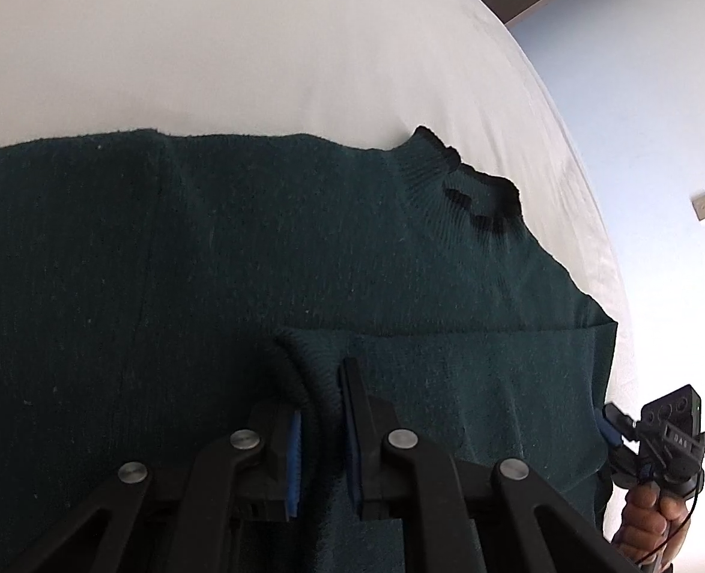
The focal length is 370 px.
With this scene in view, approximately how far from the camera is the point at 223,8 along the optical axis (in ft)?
0.47

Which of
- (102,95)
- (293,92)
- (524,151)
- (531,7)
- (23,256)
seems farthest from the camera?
(531,7)

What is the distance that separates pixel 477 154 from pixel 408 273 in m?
0.16

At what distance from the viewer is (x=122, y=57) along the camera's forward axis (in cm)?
10.1

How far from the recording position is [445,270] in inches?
6.68

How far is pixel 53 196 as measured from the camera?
7.5cm

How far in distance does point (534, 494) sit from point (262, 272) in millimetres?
96

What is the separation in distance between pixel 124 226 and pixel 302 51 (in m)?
0.14

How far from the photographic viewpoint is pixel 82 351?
0.07 metres

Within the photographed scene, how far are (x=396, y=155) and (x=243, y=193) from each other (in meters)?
0.09

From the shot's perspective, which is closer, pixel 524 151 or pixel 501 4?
pixel 524 151

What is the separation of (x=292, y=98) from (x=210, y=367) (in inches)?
4.82

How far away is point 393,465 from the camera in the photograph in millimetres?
74

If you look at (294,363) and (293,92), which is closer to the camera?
(294,363)

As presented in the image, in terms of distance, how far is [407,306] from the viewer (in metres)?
0.15

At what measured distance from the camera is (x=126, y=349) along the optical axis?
0.08m

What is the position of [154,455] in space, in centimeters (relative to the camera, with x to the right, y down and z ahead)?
(-5.1, 4.6, 8.0)

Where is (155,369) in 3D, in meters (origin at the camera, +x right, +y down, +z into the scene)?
(-0.052, 0.023, 0.087)

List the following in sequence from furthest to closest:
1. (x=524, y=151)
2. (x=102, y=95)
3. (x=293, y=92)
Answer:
(x=524, y=151) → (x=293, y=92) → (x=102, y=95)

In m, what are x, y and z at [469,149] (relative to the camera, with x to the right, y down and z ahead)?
(0.091, -0.102, 0.257)

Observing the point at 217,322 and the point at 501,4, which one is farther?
the point at 501,4

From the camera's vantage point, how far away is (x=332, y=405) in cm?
10.1

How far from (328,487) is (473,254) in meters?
0.14
